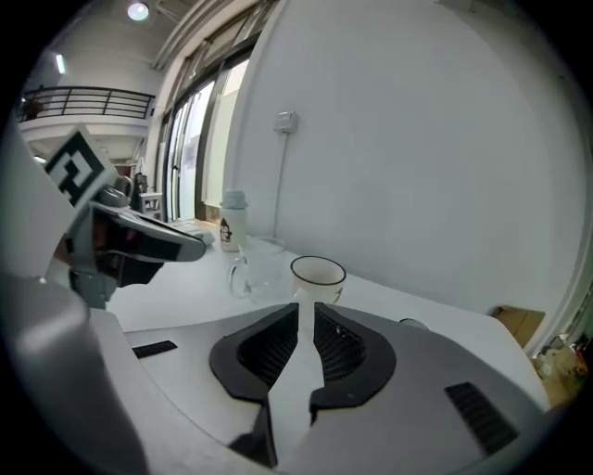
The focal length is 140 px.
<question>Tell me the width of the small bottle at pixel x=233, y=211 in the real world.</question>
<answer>7.2 cm</answer>
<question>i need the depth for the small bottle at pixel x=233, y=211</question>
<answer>36.9 cm</answer>
